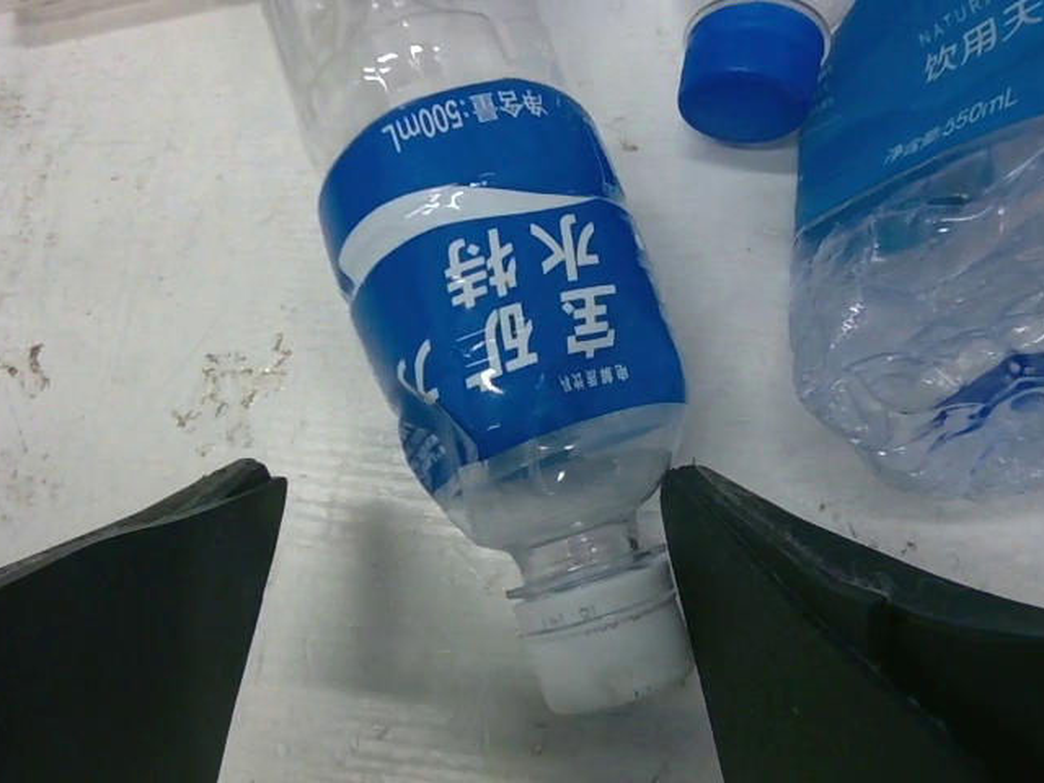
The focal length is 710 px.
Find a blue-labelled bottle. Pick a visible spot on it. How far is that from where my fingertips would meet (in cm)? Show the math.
Where the fingertips would meet: pixel (470, 477), depth ≈ 14.9 cm
Blue-labelled bottle: pixel (482, 235), depth ≈ 12.1 cm
Forward = object depth − fingertip depth = 12.1 − 14.9 = -2.8 cm
Right of the fingertips ≈ 0.3 cm
Down from the fingertips ≈ -4.5 cm
Distance = √(forward² + right² + down²) = √((-2.8)² + 0.3² + (-4.5)²) = 5.3 cm
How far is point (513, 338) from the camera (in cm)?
11.6
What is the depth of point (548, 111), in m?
0.129
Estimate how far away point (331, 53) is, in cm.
15.2
